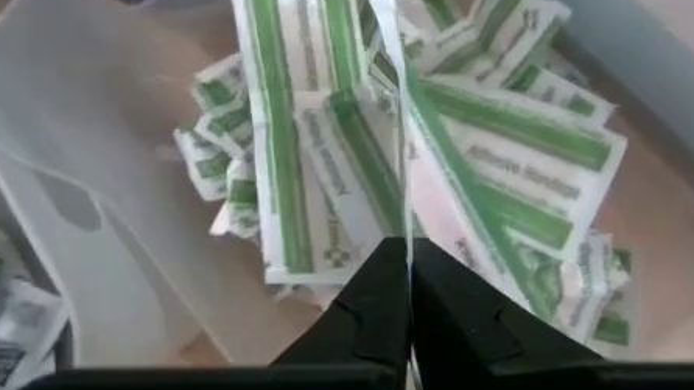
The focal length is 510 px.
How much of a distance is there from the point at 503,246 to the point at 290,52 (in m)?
0.079

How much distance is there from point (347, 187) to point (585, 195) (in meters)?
0.057

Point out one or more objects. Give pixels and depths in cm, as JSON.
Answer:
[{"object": "green-and-white strip", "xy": [310, 123], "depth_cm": 13.7}]

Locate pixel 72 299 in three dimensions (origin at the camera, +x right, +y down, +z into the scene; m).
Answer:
(-0.064, 0.024, 0.121)

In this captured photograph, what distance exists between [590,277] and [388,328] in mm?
76

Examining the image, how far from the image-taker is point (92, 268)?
0.432 ft

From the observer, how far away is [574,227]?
113 mm

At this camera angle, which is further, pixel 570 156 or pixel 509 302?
pixel 570 156

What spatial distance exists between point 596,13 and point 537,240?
6.7 cm

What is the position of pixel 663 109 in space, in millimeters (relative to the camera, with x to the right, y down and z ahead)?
(90, -24, 138)

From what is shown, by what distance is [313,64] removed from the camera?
0.142 m

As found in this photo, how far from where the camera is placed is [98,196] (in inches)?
5.75

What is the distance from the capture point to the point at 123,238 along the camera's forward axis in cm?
14.7

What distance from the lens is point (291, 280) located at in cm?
12.9

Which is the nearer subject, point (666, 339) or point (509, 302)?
point (509, 302)

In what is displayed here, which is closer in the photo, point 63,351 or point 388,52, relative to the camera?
point 388,52

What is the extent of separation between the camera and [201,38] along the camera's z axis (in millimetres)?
177

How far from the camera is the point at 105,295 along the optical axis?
0.132m
